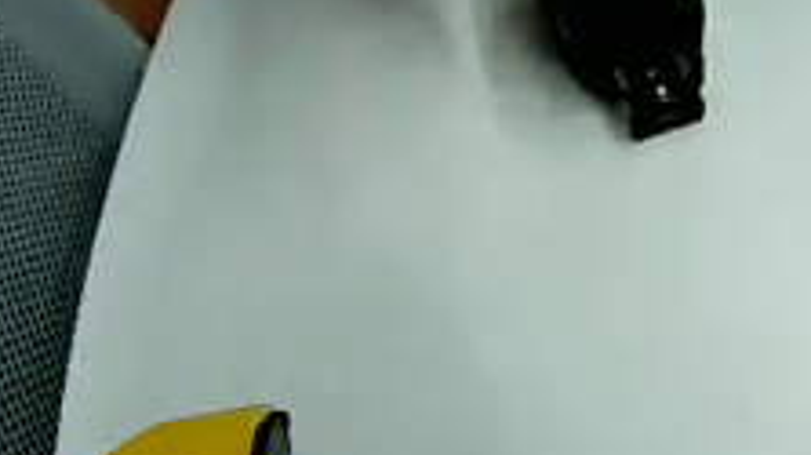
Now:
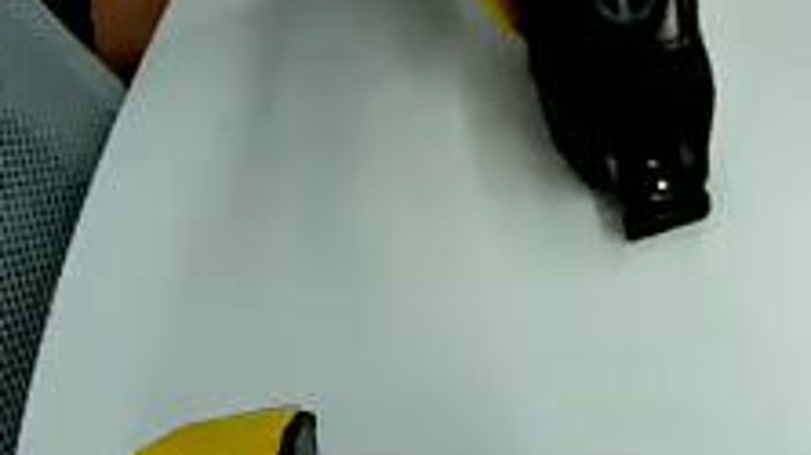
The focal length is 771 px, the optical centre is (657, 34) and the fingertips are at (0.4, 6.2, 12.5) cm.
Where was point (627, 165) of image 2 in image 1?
[629, 74]
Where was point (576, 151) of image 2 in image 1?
[584, 65]
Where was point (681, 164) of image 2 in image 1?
[678, 72]
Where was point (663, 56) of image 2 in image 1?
out of view
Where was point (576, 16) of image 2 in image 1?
out of view
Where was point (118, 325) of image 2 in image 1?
[161, 262]
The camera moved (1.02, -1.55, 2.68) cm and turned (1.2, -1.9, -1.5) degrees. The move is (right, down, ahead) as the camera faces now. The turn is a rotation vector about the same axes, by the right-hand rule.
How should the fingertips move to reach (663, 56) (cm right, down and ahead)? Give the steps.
Match in image 1: out of view, so can't triangulate
Depth by eye ≈ 20.6 cm
Right of the camera = (x - centre x) * depth / focal length = (663 - 657) * 20.6 / 771 = 0.2 cm
Down from the camera = (y - centre y) * depth / focal length = (56 - 34) * 20.6 / 771 = 0.6 cm
Offset = (right, down, depth) - fingertips = (0.2, 0.6, 20.6) - (0.4, 6.2, 12.5) = (-0.2, -5.6, 8.1) cm
Between the fingers? no
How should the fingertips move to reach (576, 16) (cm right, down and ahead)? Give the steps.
Match in image 1: out of view, so can't triangulate
Depth by eye ≈ 20.2 cm
Right of the camera = (x - centre x) * depth / focal length = (576 - 657) * 20.2 / 771 = -2.1 cm
Down from the camera = (y - centre y) * depth / focal length = (16 - 34) * 20.2 / 771 = -0.5 cm
Offset = (right, down, depth) - fingertips = (-2.1, -0.5, 20.2) - (0.4, 6.2, 12.5) = (-2.5, -6.7, 7.7) cm
Between the fingers? no
